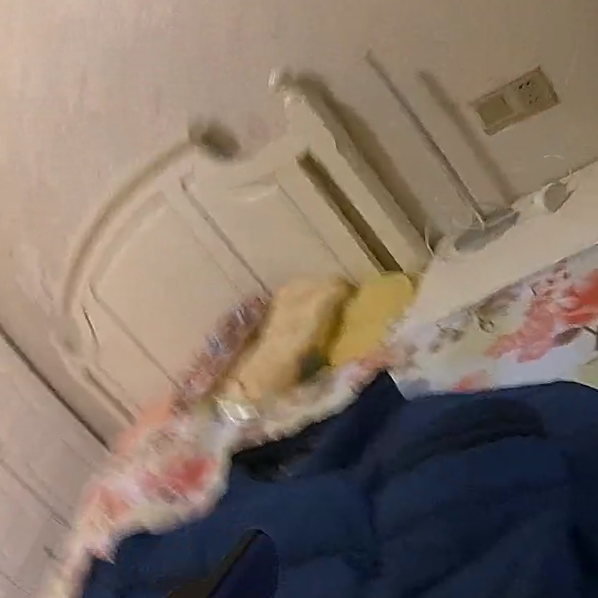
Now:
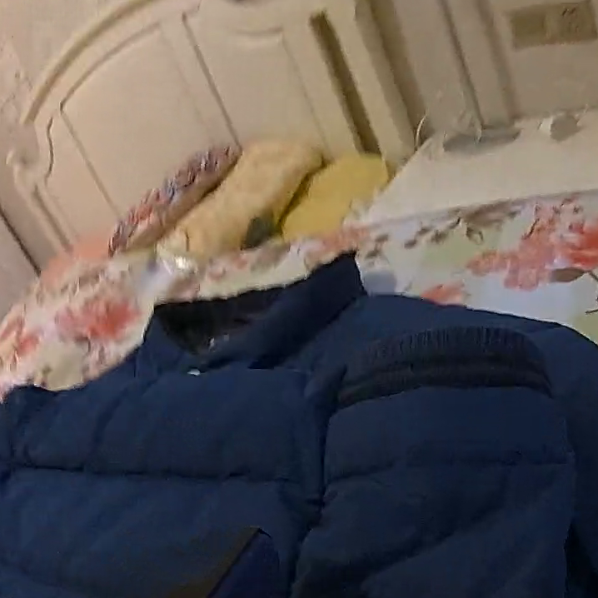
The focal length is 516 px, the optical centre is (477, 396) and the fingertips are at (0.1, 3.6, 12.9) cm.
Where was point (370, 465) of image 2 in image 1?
[408, 524]
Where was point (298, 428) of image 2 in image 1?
[353, 510]
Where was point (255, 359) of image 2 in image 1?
[316, 472]
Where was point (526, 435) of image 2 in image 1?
[524, 476]
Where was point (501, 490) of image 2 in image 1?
[512, 522]
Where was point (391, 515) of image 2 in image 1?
[426, 556]
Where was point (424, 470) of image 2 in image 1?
[446, 518]
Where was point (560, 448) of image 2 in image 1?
[554, 479]
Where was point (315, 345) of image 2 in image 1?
[368, 452]
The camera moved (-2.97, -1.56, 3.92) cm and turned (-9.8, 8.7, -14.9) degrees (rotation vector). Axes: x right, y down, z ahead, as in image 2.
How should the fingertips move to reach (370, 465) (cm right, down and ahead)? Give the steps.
Match in image 1: (408, 524)
Lens distortion: small
Without the rotation = (408, 524) rotated by (9.8, -8.7, 14.9) degrees = (309, 405)
Parallax in x = 309 − 370 = -61 px
Pixels from centre = 309 − 477 = -168 px
Depth = (focal length × move right − pixels from centre × move ahead) / parallax = (516 × (-2.97) − (-168) × 3.92) / (-61) = (-1532.52 − (-658.56)) / (-61) = -873.96 / (-61) = 14.3 cm
Right of the camera = (x − centre x) × depth / focal length = (370 − 477) × 14.3 / 516 = -3.0 cm
Down from the camera = (y − centre y) × depth / focal length = (465 − 396) × 14.3 / 516 = 1.9 cm
Offset = (right, down, depth) − fingertips = (-3.0, 1.9, 14.3) − (0.1, 3.6, 12.9) = (-3.1, -1.7, 1.4) cm
Between the fingers? no
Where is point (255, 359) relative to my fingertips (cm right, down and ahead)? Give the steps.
Match in image 1: (316, 472)
Lens distortion: too large to triangulate
Depth ≈ 28.3 cm
Right of the camera ≈ -13.1 cm
Down from the camera ≈ -2.2 cm
Offset = (right, down, depth) − fingertips = (-13.1, -2.2, 28.3) − (0.1, 3.6, 12.9) = (-13.2, -5.8, 15.4) cm
Between the fingers? no
